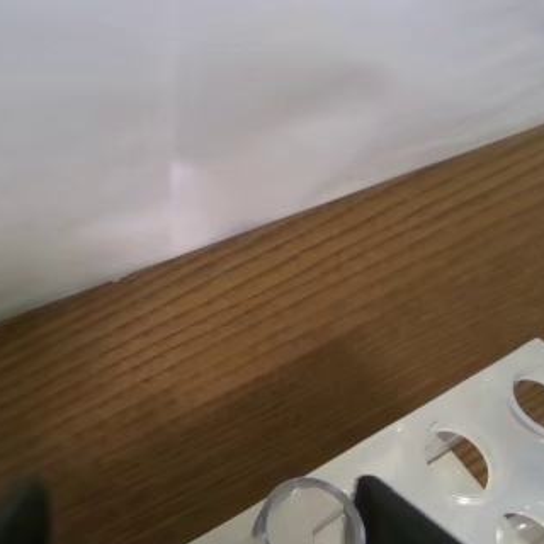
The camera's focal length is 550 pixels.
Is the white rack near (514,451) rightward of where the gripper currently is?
Yep
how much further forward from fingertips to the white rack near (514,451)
Still 1.4 in.
